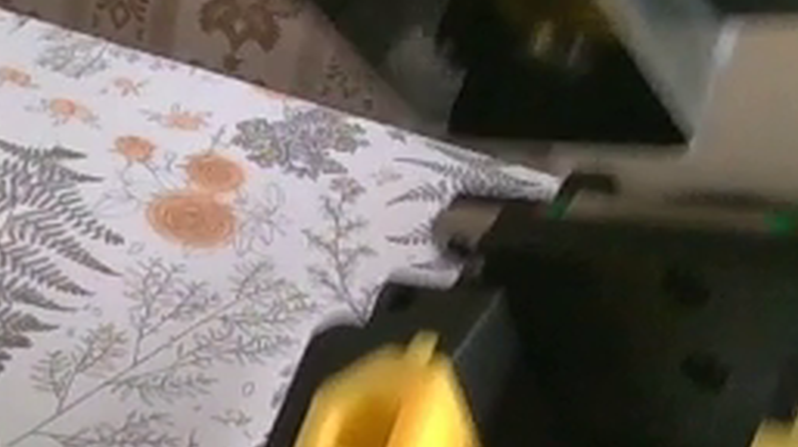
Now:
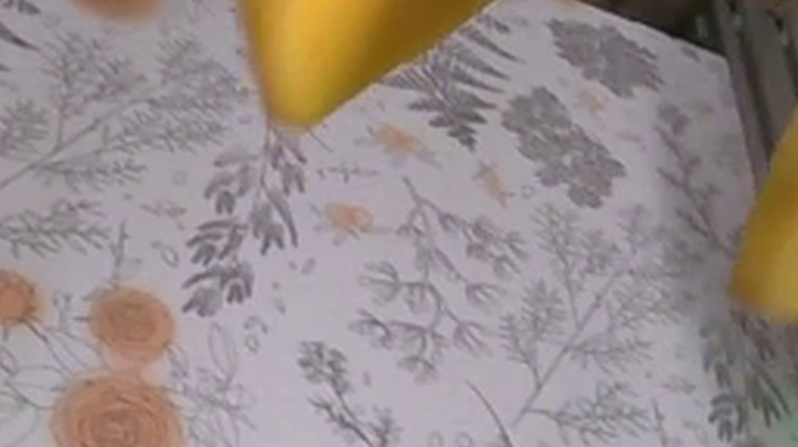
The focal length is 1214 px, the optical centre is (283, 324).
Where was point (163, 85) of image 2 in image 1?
[235, 303]
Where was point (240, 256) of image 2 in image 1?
out of view
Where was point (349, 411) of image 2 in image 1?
out of view
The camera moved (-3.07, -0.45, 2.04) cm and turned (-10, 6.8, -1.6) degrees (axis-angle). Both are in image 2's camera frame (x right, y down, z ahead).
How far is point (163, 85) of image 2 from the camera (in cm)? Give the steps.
Same point in image 1: (235, 303)
Lens distortion: small
Without the rotation = (235, 303) rotated by (10, -6.8, 1.6) degrees = (90, 83)
Parallax in x = 90 - 163 = -73 px
Pixels from centre = 90 - 283 = -193 px
Depth = (focal length * move right - pixels from centre * move ahead) / parallax = (1214 * (-3.07) - (-193) * 2.04) / (-73) = (-3726.98 - (-393.72)) / (-73) = -3333.26 / (-73) = 45.7 cm
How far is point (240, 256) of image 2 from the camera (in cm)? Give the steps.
Same point in image 1: out of view, so can't triangulate
Estimated depth: about 42.1 cm
